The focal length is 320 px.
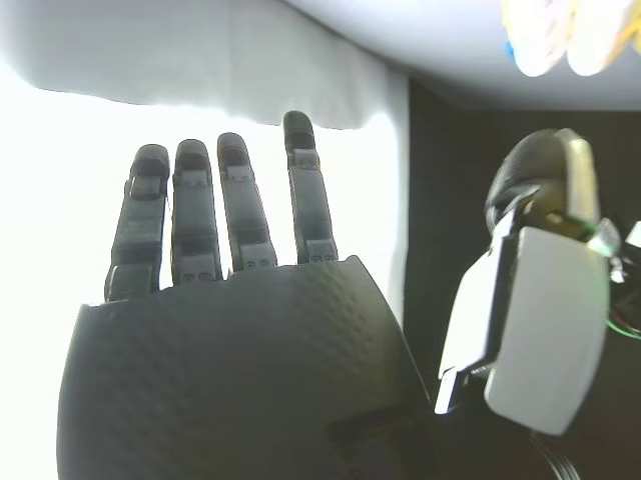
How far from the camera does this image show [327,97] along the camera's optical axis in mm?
476

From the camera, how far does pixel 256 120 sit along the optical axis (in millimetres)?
403

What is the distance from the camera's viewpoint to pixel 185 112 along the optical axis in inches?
13.68

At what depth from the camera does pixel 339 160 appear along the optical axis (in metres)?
0.497

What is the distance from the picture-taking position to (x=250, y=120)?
1.306 ft

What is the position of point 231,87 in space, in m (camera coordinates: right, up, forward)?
(-0.109, 0.206, 0.380)

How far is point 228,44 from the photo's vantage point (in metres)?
0.374

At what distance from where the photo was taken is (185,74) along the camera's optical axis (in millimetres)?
345

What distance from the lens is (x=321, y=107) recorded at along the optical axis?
1.543 feet

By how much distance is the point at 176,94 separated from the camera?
1.119 ft
